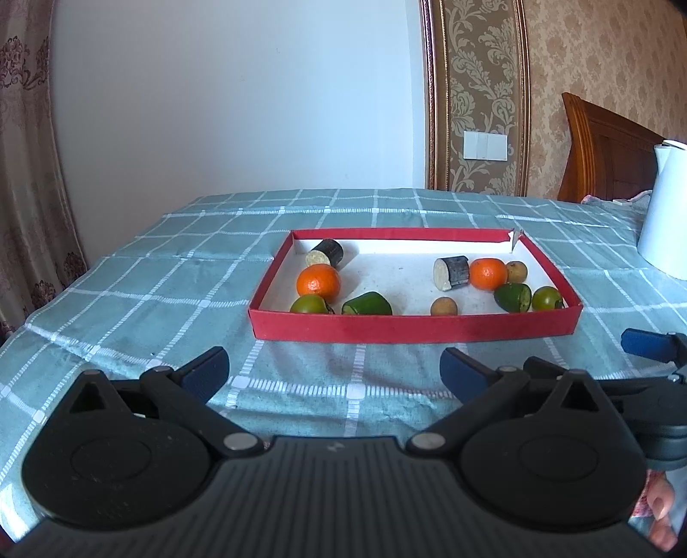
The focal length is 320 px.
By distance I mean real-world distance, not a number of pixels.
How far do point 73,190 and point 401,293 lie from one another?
114.4 centimetres

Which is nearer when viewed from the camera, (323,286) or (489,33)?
(323,286)

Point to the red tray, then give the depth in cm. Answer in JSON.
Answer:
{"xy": [412, 329], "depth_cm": 25.4}

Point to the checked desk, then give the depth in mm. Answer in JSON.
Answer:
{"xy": [129, 275], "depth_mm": 405}

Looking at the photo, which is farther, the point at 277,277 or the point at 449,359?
the point at 277,277

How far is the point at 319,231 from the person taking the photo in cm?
42.5

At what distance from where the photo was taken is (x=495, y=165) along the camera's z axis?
920mm

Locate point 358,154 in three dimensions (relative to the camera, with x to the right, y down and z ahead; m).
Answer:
(0.073, -0.362, 0.942)

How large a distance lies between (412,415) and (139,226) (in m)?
1.062

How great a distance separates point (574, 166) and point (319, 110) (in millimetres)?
959

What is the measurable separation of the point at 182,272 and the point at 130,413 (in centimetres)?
38.2

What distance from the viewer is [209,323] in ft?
1.002

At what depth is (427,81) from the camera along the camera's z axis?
0.778m

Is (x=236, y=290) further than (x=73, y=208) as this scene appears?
No

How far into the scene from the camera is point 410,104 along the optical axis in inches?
35.01

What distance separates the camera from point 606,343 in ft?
0.753

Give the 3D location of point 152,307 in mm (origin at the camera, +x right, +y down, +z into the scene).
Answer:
(-215, 42, 333)

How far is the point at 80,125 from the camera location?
0.733 metres

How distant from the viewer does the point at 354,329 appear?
10.25 inches
